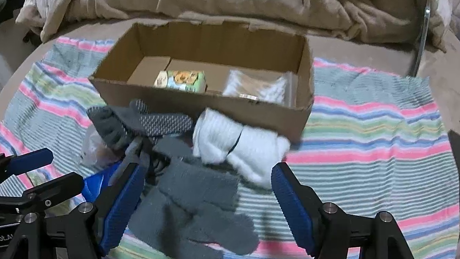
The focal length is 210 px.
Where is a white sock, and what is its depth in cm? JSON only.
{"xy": [217, 132], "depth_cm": 18.6}
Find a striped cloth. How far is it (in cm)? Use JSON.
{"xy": [373, 150], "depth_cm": 18.5}
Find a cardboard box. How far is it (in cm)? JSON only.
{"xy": [146, 50], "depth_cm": 32.8}
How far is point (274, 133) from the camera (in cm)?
19.4
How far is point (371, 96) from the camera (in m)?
0.25
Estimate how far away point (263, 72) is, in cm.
28.7
